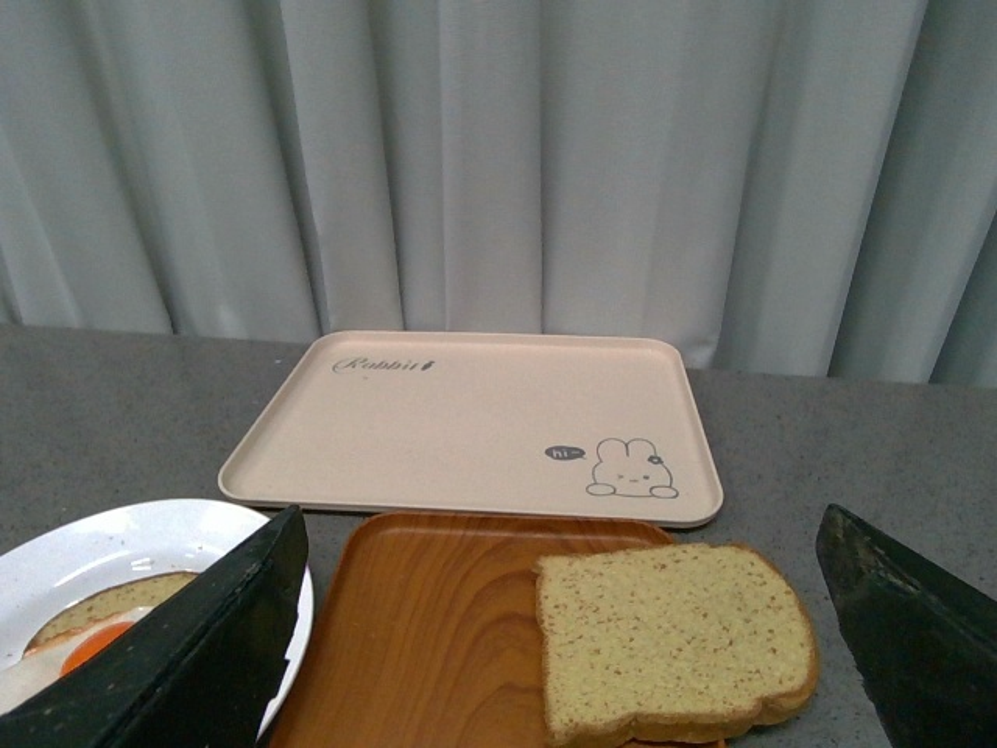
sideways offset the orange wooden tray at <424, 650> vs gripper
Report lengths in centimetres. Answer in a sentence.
To line the gripper up with the orange wooden tray at <424, 650>, it needs to move 5.2 cm to the left.
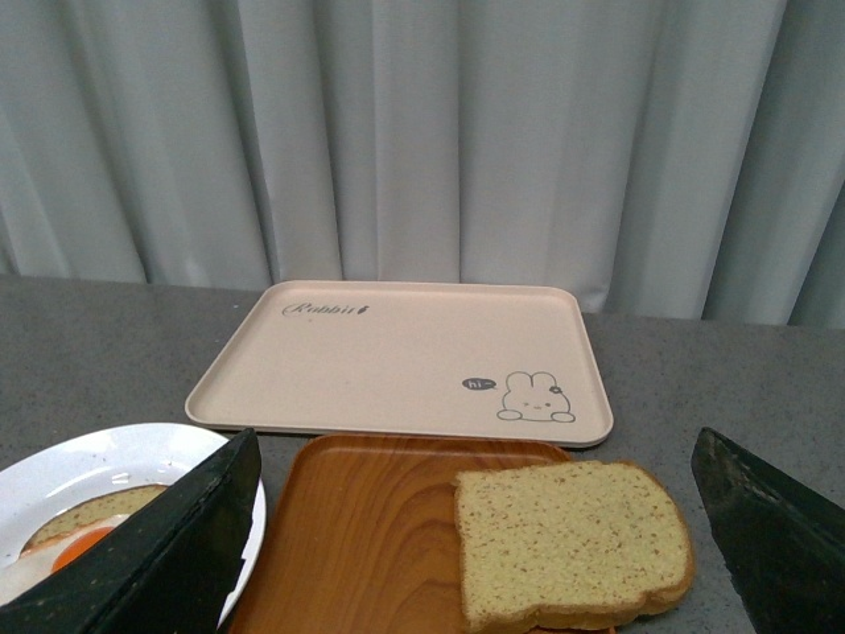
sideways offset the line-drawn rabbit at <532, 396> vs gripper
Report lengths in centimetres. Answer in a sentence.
To line the gripper up with the line-drawn rabbit at <532, 396>, it needs to move 9.3 cm to the right.
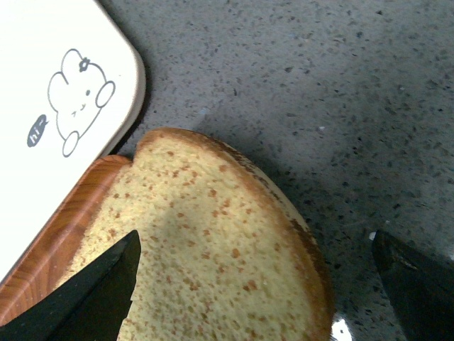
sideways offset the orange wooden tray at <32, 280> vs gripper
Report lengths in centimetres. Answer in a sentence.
To line the gripper up with the orange wooden tray at <32, 280>, it needs to move 15.4 cm to the left.
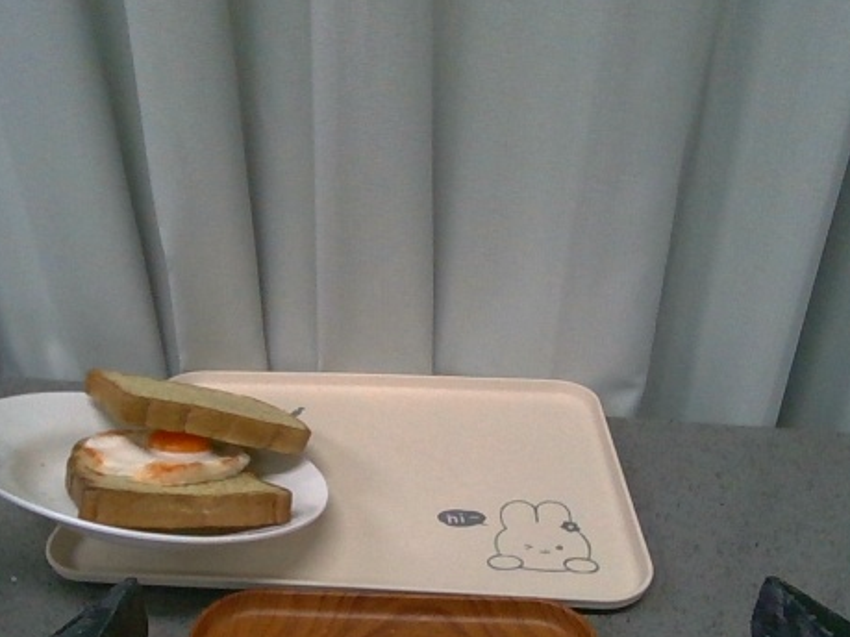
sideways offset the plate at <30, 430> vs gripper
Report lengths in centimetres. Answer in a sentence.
To line the gripper up with the plate at <30, 430>, it needs to move 22.8 cm to the left.
